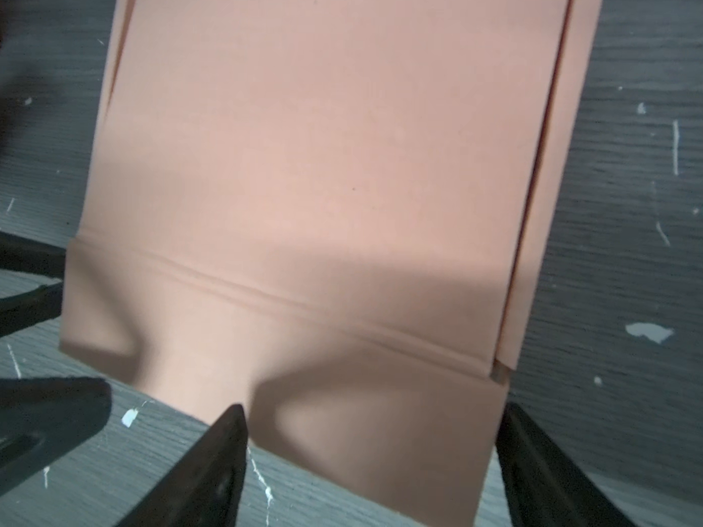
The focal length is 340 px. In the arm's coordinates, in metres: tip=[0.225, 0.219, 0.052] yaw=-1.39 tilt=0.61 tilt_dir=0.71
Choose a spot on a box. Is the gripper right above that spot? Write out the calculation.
Box: at (343, 91)
Spot straight below the gripper: (369, 421)
Offset right in the picture ≈ -0.007 m
Offset up in the picture ≈ 0.087 m
Picture right, in the arm's axes = (cos(yaw), sin(yaw)) = (cos(-1.39), sin(-1.39)) = (0.180, -0.984)
Picture up, in the arm's axes = (-sin(yaw), cos(yaw)) = (0.984, 0.180)
Move = offset right * picture right + offset up * picture up = -0.007 * (0.180, -0.984) + 0.087 * (0.984, 0.180) = (0.084, 0.023) m
New position = tip + move = (0.225, 0.219) + (0.084, 0.023) = (0.309, 0.242) m
Distance to move = sqrt(0.084^2 + 0.023^2) = 0.087 m
Lined up (within 0.02 m)? 0.087 >= 0.02, so no
